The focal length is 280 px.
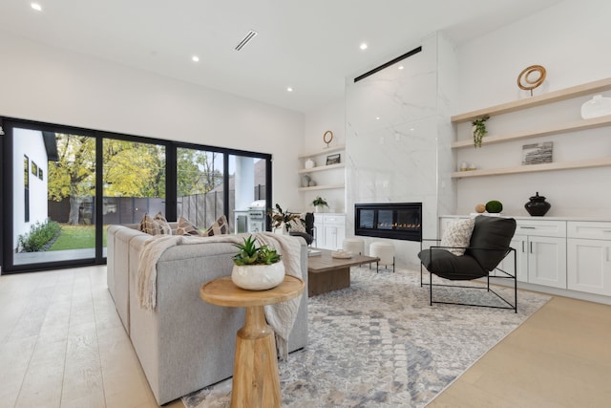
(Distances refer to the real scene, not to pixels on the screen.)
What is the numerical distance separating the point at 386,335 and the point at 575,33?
412 centimetres

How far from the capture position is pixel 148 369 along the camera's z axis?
1.47 m

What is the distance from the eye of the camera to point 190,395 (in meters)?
1.40

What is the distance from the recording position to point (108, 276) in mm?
3170

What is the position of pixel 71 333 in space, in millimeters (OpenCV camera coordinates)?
(-1759, 975, 2117)

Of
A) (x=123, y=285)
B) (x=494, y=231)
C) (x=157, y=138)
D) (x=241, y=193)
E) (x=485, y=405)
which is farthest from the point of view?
(x=241, y=193)

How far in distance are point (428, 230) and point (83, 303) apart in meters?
4.26

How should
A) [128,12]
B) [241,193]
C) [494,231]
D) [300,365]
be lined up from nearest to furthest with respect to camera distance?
[300,365] < [494,231] < [128,12] < [241,193]

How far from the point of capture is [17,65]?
389 cm

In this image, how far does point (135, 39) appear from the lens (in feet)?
13.1

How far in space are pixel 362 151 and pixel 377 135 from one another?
1.36 ft

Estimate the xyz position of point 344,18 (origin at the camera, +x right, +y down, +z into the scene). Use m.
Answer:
(0.50, -2.40, 3.66)

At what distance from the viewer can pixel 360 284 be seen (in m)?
3.40

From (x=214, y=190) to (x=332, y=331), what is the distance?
450 cm

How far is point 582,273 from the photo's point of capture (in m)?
2.85

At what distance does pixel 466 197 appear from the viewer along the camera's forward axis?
13.9 ft

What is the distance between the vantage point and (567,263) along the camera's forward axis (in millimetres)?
2930

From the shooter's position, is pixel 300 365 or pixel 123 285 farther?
pixel 123 285

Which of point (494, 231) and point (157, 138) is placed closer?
point (494, 231)

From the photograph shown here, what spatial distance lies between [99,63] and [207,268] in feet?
15.9

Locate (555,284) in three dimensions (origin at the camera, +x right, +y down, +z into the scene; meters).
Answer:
(2.67, 0.86, 3.02)

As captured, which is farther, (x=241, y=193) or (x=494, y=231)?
(x=241, y=193)

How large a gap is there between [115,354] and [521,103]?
189 inches
